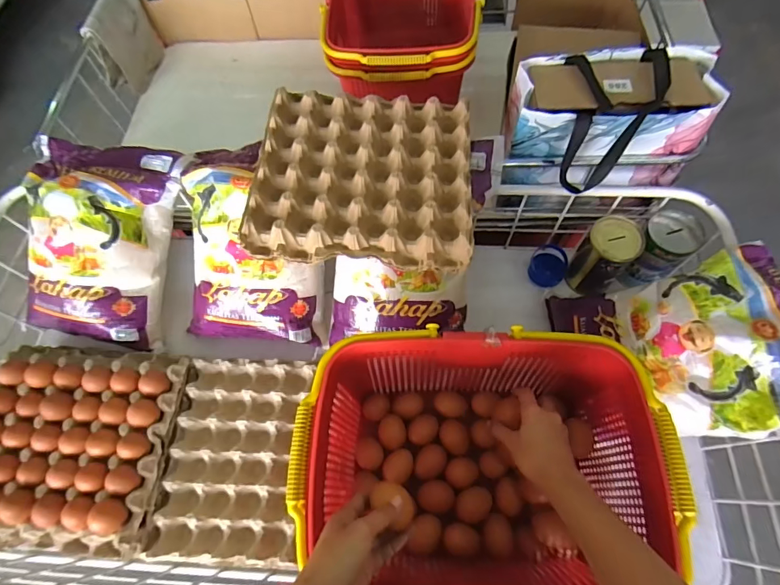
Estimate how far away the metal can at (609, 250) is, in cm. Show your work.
Opposite edges: (635, 221), (570, 288)
Actual size ≈ 16.5 cm
Apparent size = √((635 - 570)² + (288 - 221)²) = 93 px
Focal length ≈ 430 px
Distance from the camera = focal length × actual size / apparent size = 430 × 16.5 / 93 = 76.3 cm
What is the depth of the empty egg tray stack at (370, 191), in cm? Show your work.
Opposite edges: (243, 210), (473, 209)
Actual size ≈ 34.3 cm
Apparent size = √((473 - 243)² + (210 - 209)²) = 230 px
Distance from the camera = focal length × actual size / apparent size = 430 × 34.3 / 230 = 64.1 cm
